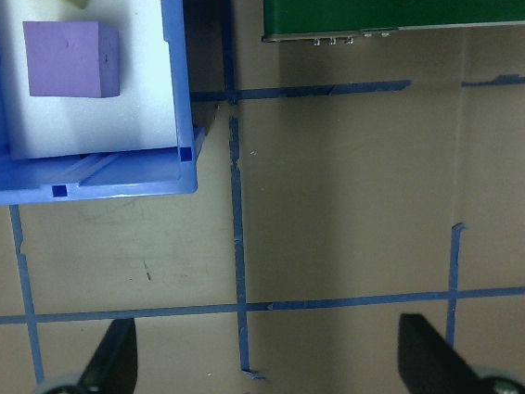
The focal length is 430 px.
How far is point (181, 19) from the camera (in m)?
0.299
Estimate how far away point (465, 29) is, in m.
0.421
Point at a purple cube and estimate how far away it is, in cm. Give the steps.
Position in the image: (71, 58)
Opposite edges: (26, 59), (119, 59)
Size in pixels = 119 - 26 = 93 px
Real size: about 7.7 cm
Distance from the camera = focal length * real size / size in pixels = 430 * 7.7 / 93 = 35.6 cm
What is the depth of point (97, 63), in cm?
34.4
